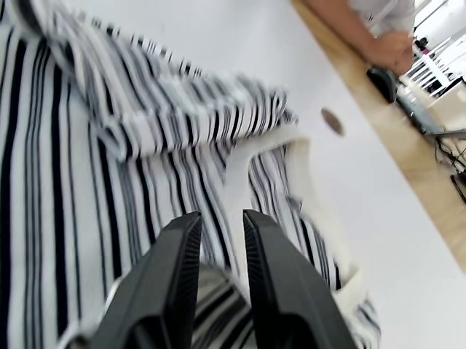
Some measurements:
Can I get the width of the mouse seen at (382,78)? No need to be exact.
5 cm
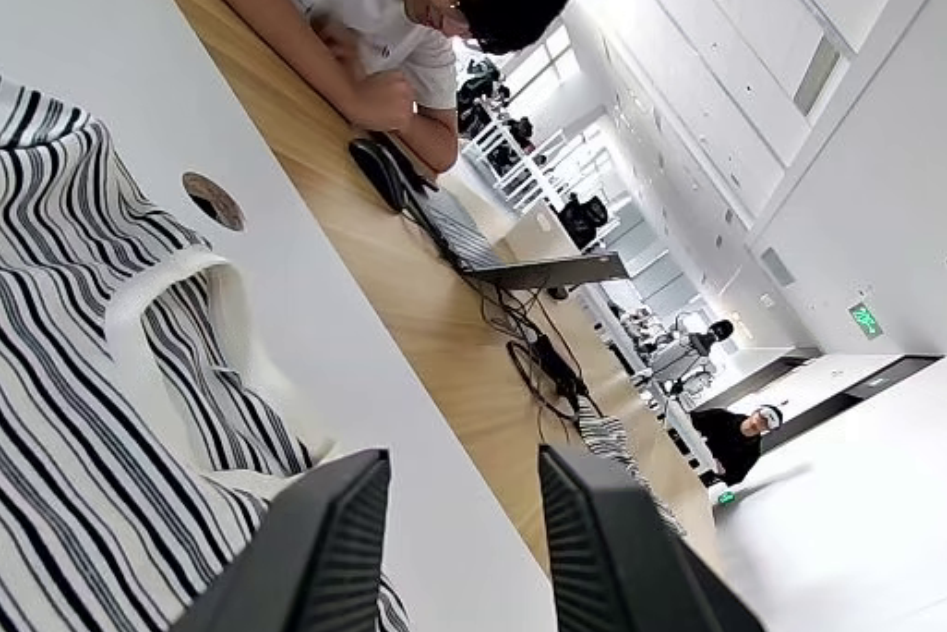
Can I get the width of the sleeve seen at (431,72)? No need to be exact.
8 cm
